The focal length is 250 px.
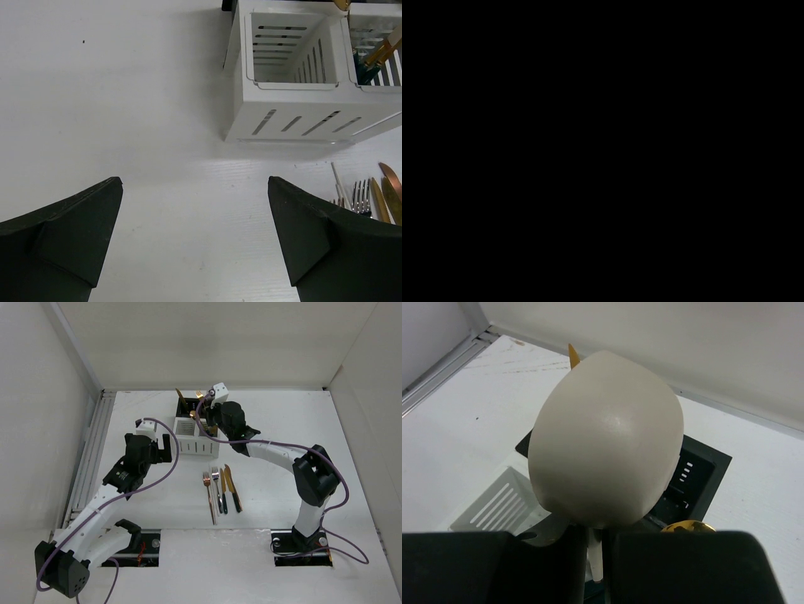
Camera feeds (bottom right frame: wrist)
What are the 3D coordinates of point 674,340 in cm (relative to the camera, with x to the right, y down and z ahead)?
(11.6, -19.0, 40.8)

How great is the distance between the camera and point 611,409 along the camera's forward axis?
8.8 cm

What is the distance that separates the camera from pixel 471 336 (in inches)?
24.51

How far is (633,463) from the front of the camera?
0.286 ft

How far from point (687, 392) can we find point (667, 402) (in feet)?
1.310

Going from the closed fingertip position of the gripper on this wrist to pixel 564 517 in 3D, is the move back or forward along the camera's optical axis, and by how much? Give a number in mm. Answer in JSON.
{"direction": "back", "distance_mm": 57}

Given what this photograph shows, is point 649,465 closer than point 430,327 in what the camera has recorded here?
Yes

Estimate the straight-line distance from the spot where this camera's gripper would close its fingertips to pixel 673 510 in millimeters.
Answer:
211

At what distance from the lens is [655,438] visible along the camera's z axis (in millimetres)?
92

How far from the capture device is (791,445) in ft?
1.253

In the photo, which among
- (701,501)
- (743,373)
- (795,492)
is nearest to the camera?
(701,501)

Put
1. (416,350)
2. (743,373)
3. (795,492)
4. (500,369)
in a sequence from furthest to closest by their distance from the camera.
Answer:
(416,350) > (500,369) > (743,373) > (795,492)

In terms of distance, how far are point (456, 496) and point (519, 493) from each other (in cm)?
16.6

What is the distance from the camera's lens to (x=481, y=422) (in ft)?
1.446

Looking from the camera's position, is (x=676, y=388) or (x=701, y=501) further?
(x=676, y=388)

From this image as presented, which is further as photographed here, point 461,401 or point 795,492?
point 461,401

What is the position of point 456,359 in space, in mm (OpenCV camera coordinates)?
(-337, -217, 560)

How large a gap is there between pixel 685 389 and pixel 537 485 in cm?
44.1

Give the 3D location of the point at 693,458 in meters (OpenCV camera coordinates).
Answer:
(0.087, 0.003, 0.243)

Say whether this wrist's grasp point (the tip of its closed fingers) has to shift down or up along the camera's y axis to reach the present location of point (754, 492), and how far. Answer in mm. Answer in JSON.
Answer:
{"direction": "down", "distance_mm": 34}

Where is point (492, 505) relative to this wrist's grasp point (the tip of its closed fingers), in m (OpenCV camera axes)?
(-0.105, 0.031, 0.094)

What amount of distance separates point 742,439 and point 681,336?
0.627 ft

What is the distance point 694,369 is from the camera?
17.02 inches

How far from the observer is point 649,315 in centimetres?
39.6

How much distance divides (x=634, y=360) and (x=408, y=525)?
18.24 inches

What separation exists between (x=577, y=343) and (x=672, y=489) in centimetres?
38.1

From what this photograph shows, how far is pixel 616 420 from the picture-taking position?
8.7cm
